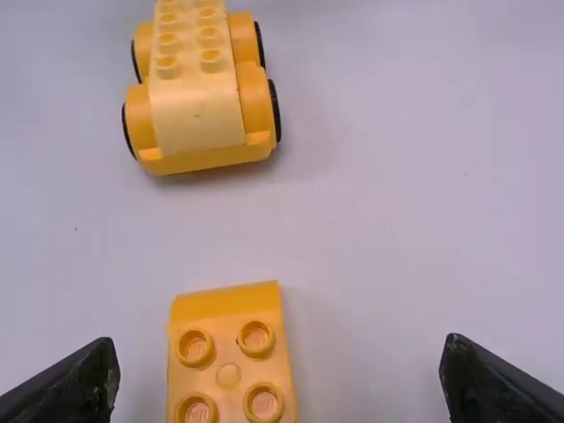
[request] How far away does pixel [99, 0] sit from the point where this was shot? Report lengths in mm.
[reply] 262
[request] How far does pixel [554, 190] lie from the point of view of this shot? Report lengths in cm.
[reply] 14.8
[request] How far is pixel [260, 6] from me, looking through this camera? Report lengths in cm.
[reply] 24.5
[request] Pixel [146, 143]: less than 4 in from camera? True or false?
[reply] False.
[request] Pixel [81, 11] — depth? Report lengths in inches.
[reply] 10.0
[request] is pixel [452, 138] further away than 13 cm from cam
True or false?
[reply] True.
